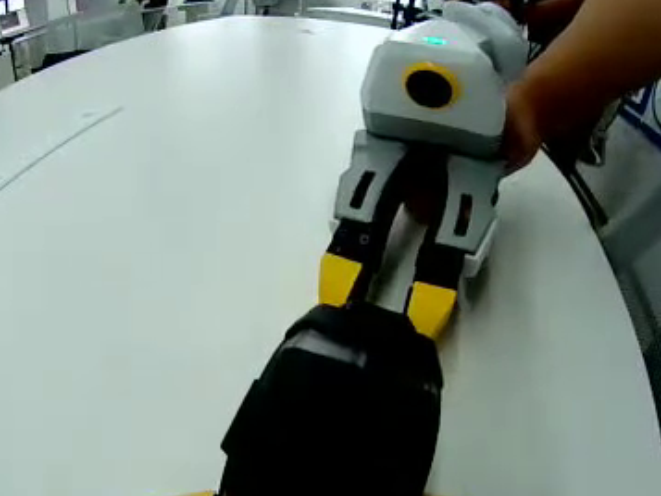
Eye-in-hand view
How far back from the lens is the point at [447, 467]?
14.2 cm

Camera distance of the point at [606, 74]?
23.9 cm

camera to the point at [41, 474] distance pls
11.1 cm

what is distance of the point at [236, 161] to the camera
33.0 cm

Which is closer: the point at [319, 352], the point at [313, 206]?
The point at [319, 352]

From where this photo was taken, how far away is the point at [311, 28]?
122.2 cm

